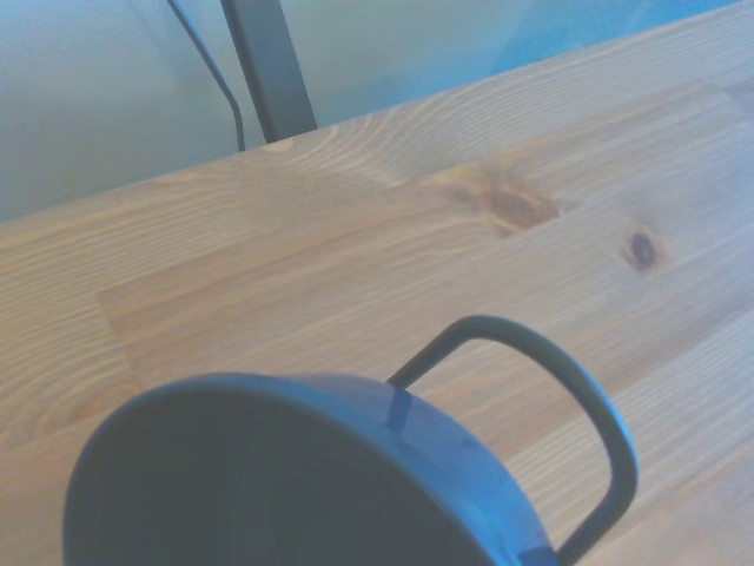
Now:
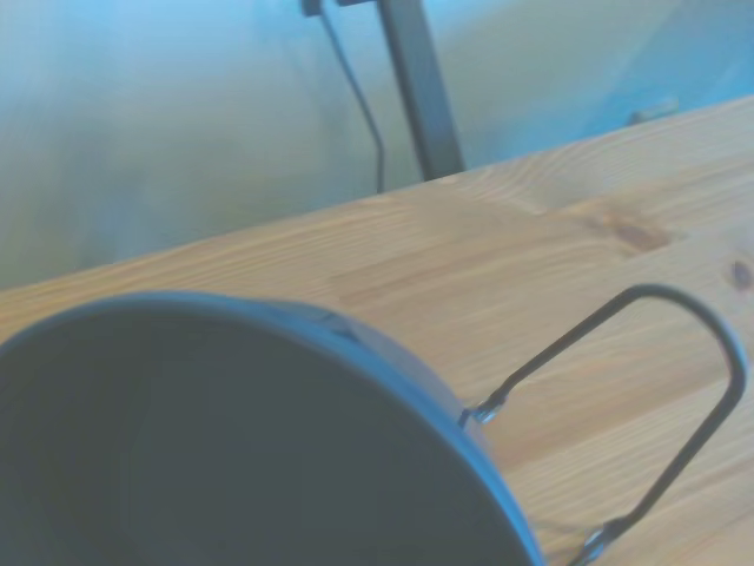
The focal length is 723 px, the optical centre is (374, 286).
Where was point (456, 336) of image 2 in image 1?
[280, 359]
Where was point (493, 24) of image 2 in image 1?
out of view
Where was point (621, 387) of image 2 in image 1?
[494, 410]
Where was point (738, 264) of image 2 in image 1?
[638, 237]
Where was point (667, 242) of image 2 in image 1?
[554, 214]
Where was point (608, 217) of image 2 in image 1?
[482, 186]
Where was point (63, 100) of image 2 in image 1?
out of view
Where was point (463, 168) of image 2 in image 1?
[313, 125]
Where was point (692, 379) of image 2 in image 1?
hidden
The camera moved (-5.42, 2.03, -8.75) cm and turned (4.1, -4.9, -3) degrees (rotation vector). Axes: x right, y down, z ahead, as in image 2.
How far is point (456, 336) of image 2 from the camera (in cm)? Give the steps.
Match in image 1: (280, 359)
Lens distortion: small
With the camera's turn undone = (280, 359) rotated by (-4.1, 4.9, 3) degrees = (337, 408)
Disparity in x = 337 - 456 = -119 px
Pixels from centre = 337 - 374 = -37 px
Depth = (focal length · move right - pixels from centre · move ahead) / disparity = (723 · (-5.42) - (-37) · (-8.75)) / (-119) = (-3918.66 - 323.75) / (-119) = -4242.41 / (-119) = 35.7 cm
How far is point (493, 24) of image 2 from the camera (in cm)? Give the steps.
Match in image 1: out of view, so can't triangulate
Depth ≈ 74.3 cm
